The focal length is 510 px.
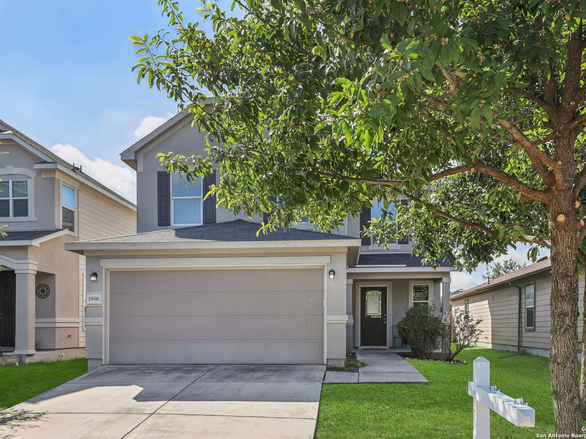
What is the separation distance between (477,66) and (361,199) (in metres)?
2.86

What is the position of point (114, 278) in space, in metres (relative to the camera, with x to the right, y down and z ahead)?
(-4.00, 1.32, 11.50)

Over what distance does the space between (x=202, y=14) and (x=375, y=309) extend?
42.2ft

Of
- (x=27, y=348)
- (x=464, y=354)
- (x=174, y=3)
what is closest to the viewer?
(x=174, y=3)

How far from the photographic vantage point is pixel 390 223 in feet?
23.4

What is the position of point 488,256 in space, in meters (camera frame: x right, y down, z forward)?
(2.86, 0.54, 7.51)

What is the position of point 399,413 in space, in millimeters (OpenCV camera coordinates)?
(1461, 2673, 7080)

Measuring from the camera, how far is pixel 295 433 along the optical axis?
20.7 ft

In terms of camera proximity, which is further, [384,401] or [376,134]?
[384,401]

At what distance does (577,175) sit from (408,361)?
24.9 ft

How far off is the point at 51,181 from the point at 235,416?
35.5 feet

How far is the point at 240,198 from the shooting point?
6178mm

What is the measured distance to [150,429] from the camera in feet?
21.7

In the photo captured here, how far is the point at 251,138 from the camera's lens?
5670mm

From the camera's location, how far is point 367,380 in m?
9.32

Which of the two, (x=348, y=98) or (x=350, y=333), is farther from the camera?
(x=350, y=333)

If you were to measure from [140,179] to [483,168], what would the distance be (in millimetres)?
11405

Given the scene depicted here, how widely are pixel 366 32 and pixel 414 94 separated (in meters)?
0.93

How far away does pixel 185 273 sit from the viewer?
11.4m

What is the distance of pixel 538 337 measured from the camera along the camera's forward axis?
15.5 m

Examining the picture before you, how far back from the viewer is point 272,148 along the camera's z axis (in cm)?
494

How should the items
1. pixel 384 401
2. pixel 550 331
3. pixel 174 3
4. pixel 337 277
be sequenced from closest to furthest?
pixel 550 331, pixel 174 3, pixel 384 401, pixel 337 277

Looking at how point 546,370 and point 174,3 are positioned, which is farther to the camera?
point 546,370
